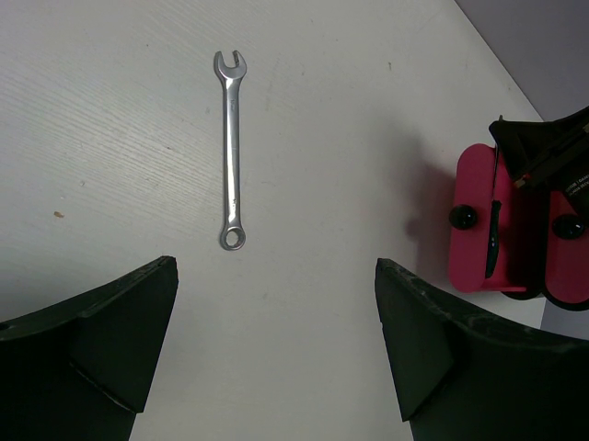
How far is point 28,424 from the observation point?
70 mm

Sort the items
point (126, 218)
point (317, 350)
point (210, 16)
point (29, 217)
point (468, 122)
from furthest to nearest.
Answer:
point (468, 122), point (317, 350), point (210, 16), point (126, 218), point (29, 217)

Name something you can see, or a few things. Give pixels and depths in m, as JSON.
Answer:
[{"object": "round black knob", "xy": [462, 218], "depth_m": 0.419}]

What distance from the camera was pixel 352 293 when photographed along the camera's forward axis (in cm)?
44.0

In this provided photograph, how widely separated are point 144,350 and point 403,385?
8.4cm

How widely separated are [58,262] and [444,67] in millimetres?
537

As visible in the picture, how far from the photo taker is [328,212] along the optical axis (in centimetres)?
41.4

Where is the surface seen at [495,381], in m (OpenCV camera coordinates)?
(0.036, 0.027, 0.062)

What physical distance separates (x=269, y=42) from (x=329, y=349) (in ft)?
1.129

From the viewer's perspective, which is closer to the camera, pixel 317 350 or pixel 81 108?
pixel 81 108

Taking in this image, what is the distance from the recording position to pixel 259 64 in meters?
0.359

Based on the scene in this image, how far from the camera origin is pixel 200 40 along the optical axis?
0.327 meters

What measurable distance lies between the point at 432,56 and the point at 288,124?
27.2 centimetres

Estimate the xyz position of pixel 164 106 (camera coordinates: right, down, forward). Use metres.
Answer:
(-0.107, -0.102, 0.312)

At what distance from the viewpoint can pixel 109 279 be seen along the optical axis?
0.962 ft

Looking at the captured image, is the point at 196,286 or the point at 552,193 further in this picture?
the point at 552,193

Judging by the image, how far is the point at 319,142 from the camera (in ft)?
1.324

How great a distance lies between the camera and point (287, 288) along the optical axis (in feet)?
1.273
